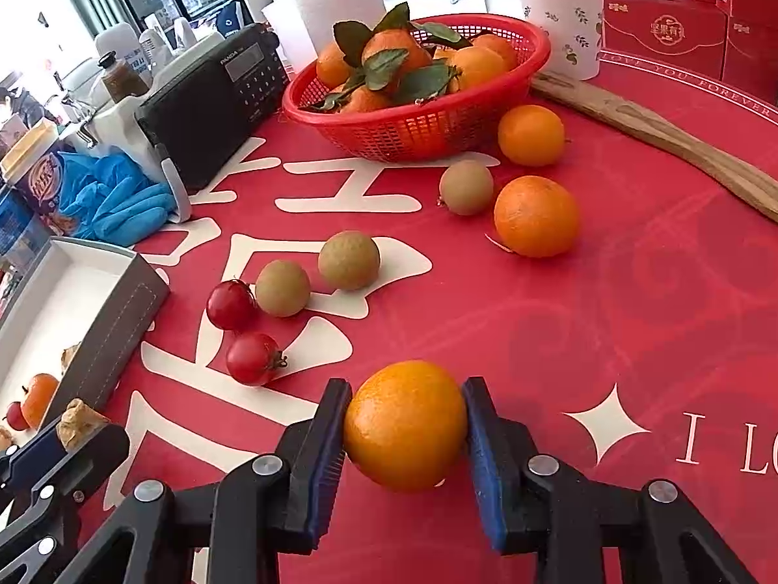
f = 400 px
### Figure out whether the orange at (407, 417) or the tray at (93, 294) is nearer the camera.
The orange.

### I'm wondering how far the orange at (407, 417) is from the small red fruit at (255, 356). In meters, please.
Roughly 0.084 m.

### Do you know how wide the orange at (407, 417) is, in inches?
Roughly 1.3 in.

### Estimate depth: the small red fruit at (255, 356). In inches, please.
Roughly 6.0 in.

